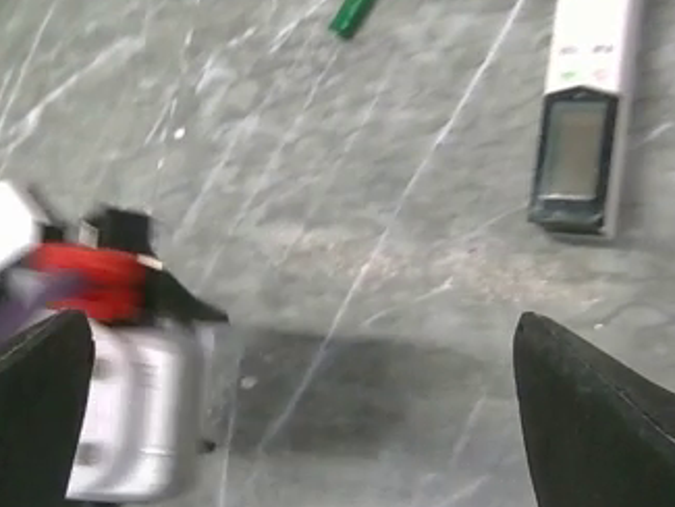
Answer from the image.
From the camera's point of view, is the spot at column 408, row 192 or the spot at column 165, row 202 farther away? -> The spot at column 165, row 202, it's more distant.
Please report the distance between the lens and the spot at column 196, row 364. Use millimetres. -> Estimated at 204 mm.
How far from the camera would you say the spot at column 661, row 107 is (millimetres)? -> 321 mm, roughly.
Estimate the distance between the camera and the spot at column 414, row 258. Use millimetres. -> 358 mm from the camera.
